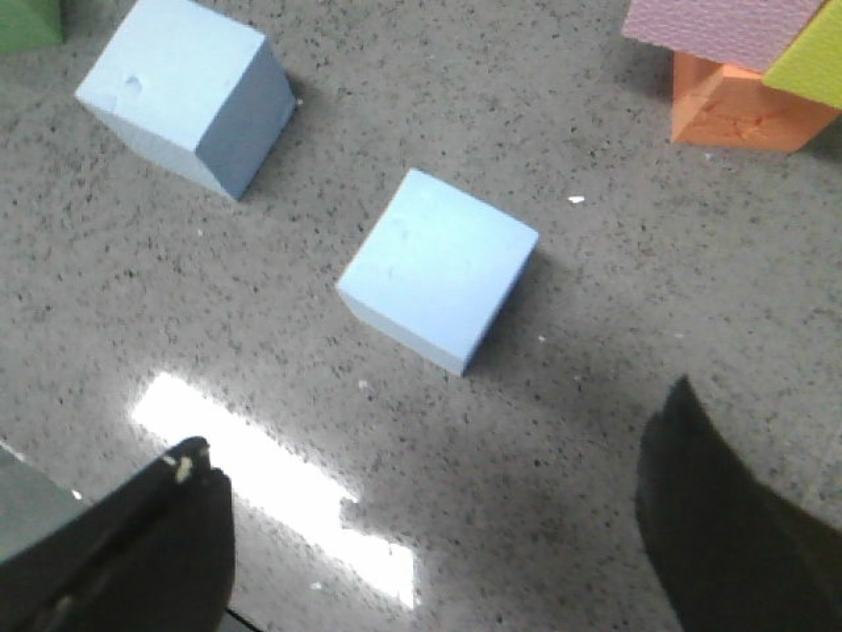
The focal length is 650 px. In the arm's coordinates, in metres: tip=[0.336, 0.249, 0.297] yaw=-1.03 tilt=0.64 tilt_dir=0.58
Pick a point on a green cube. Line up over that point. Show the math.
Green cube: at (30, 23)
Spot straight below the gripper: (446, 483)
Offset right in the picture ~ -0.199 m
Offset up in the picture ~ 0.226 m
Picture right, in the arm's axes = (cos(yaw), sin(yaw)) = (cos(-1.03), sin(-1.03)) = (0.515, -0.857)
Picture up, in the arm's axes = (-sin(yaw), cos(yaw)) = (0.857, 0.515)
Move = offset right * picture right + offset up * picture up = -0.199 * (0.515, -0.857) + 0.226 * (0.857, 0.515) = (0.091, 0.287) m
Goal = tip + move = (0.336, 0.249) + (0.091, 0.287) = (0.427, 0.536) m
Length of the move = sqrt(0.091**2 + 0.287**2) = 0.301 m
Lined up to begin with (within 0.02 m)? 0.301 >= 0.02, so no
